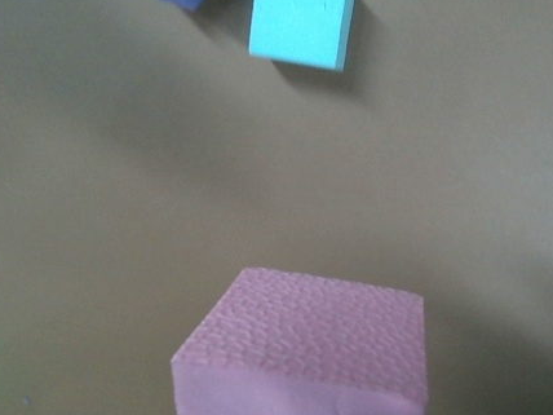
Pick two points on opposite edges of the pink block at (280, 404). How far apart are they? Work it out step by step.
Physical span: about 5.8 cm
Edges: (176, 404), (425, 404)
Span in the image = 425 - 176 = 249 px
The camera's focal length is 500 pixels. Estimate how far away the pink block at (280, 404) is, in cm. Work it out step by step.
Depth = focal length * physical span / span in the image = 500 * 5.8 / 249 = 11.6 cm
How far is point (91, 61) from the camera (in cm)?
40.4
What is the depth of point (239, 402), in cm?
11.3
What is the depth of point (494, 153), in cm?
39.6
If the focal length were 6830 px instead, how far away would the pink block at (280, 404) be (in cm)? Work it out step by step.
Depth = focal length * physical span / span in the image = 6830 * 5.8 / 249 = 159.1 cm
